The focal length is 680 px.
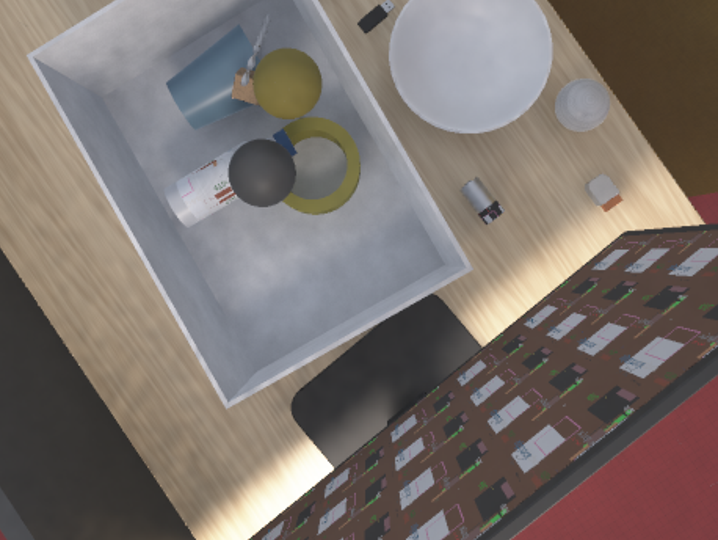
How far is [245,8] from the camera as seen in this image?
2.558ft

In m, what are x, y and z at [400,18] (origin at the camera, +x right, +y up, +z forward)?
(0.044, 0.270, 0.731)

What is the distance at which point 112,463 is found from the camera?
28.90 inches

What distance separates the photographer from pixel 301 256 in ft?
2.593

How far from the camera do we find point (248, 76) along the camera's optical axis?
678mm

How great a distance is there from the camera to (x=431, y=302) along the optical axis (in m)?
0.783

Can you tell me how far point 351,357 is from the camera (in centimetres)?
78.5

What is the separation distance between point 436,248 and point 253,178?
0.247 meters

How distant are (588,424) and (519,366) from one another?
0.183 m

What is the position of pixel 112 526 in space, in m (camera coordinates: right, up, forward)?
(-0.243, -0.252, 0.663)

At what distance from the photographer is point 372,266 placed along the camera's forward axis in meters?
0.790

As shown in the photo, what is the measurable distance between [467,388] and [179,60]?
1.624ft

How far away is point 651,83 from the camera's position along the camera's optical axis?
1.400 m

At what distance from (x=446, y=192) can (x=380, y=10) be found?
22.1 cm

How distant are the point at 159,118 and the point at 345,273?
0.285 metres

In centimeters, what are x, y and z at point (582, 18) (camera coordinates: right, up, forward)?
(47.5, 53.7, 147.7)

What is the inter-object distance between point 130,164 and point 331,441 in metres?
0.389

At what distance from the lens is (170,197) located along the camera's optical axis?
2.293ft
